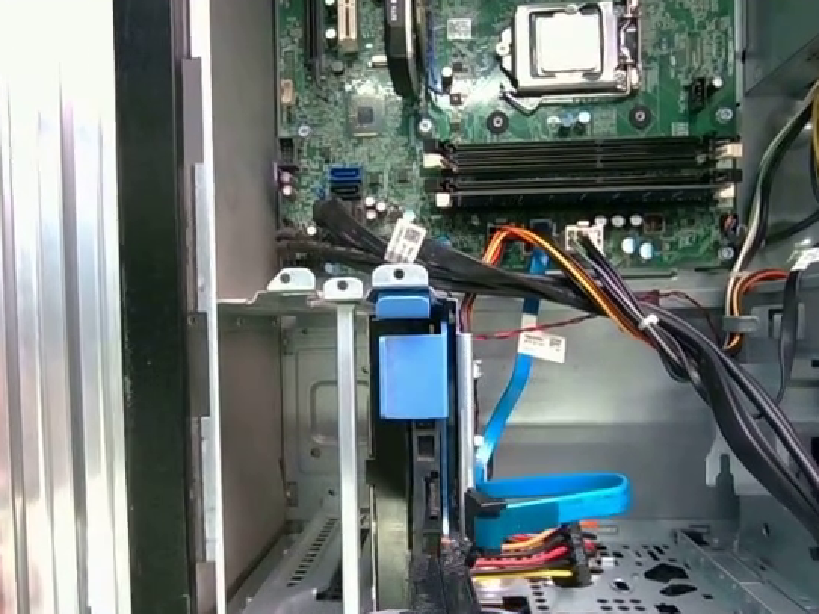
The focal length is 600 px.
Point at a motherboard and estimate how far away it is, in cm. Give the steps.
Position in the image: (559, 106)
Endpoints: (278, 124), (736, 124)
Size in pixels = 736 - 278 = 458 px
Actual size ≈ 24.3 cm
Depth = focal length · actual size / size in pixels = 600 · 24.3 / 458 = 31.8 cm
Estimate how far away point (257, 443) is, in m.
0.292
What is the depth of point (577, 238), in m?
0.295
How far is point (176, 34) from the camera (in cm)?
17.4
